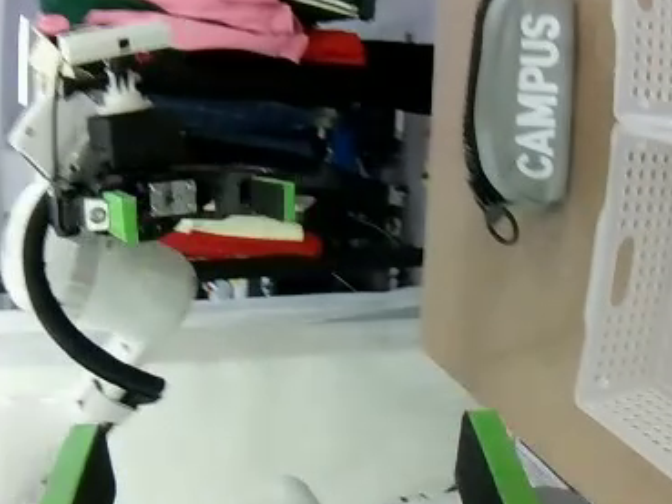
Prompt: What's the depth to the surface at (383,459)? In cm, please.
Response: Approximately 201 centimetres.

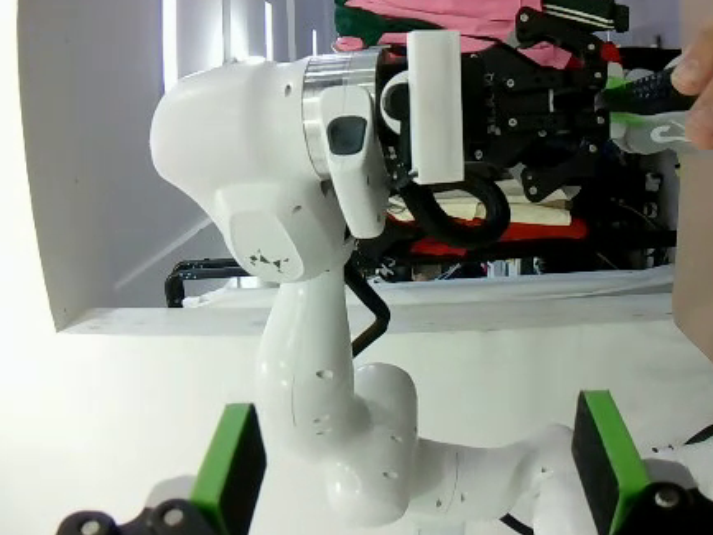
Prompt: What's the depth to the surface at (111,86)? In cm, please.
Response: Approximately 241 centimetres.

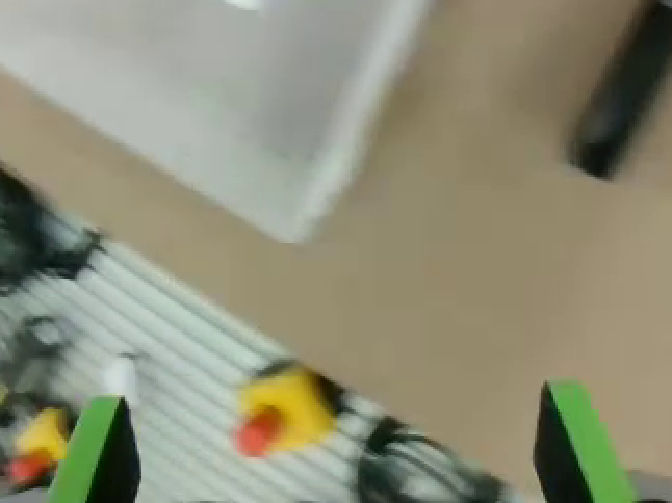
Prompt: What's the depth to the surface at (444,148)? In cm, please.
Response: Approximately 45 centimetres.

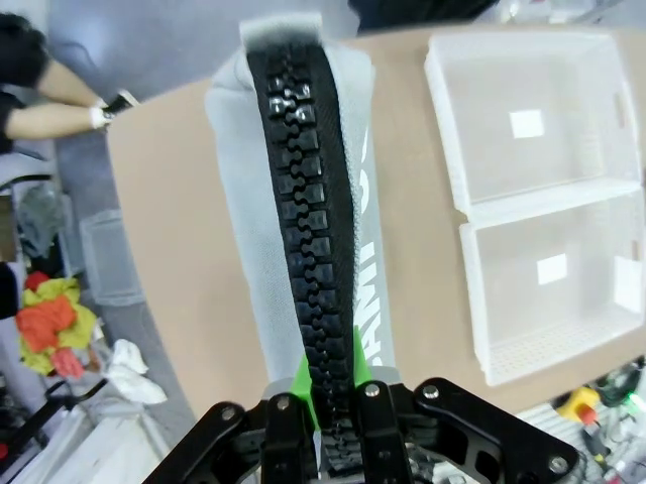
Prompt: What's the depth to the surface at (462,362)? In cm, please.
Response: Approximately 49 centimetres.

